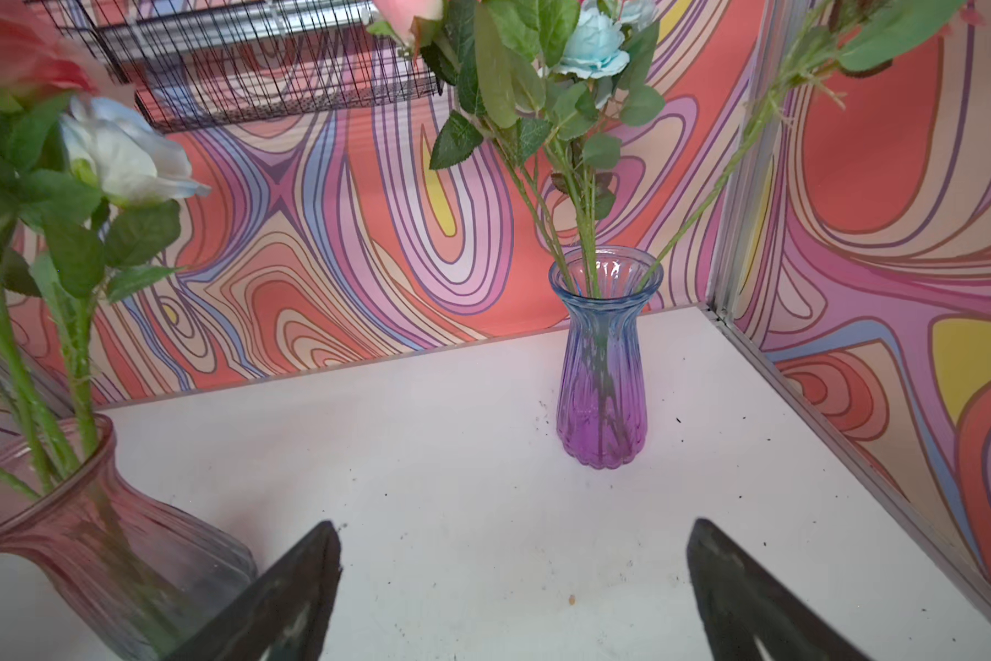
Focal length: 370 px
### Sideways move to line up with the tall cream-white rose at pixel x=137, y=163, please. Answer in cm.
left 24.8

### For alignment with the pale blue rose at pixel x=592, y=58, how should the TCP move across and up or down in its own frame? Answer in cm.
right 7.0, then up 13.4

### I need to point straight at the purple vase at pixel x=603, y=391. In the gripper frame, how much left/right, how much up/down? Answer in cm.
right 10.2, then down 13.6

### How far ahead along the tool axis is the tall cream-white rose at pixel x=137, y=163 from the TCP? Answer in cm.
21.3

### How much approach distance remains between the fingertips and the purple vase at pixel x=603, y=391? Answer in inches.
9.8

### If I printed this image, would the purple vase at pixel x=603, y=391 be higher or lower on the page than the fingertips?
higher

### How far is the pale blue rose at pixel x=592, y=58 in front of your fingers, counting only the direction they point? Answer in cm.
27.7

